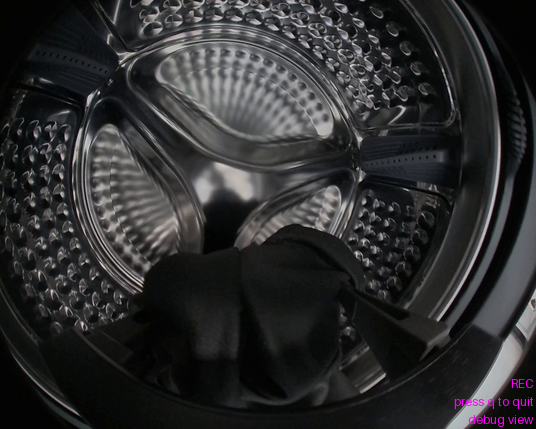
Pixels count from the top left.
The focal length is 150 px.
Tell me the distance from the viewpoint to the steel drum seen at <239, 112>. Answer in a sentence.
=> The camera sees the steel drum seen at <239, 112> at a depth of 165 millimeters.
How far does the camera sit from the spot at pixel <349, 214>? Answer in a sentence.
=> Looking through the camera, the spot at pixel <349, 214> is about 278 millimeters away.
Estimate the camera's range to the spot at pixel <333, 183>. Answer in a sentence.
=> From the lens, the spot at pixel <333, 183> is about 247 millimeters away.
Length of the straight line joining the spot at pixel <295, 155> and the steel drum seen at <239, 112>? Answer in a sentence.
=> The 3D distance between the spot at pixel <295, 155> and the steel drum seen at <239, 112> comes to 96 millimeters.
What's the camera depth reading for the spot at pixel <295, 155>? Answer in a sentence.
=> The image puts the spot at pixel <295, 155> at a depth of 195 millimeters.
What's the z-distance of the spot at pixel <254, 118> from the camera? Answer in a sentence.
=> Seen from the camera, the spot at pixel <254, 118> lies at a depth of 173 millimeters.
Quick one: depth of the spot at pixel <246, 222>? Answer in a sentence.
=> The distance from the camera to the spot at pixel <246, 222> is 184 millimeters.
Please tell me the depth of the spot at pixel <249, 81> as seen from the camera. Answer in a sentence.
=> The spot at pixel <249, 81> appears at a camera distance of 164 millimeters.
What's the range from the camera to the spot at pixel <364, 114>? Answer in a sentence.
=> Relative to the camera, the spot at pixel <364, 114> sits at a depth of 181 millimeters.
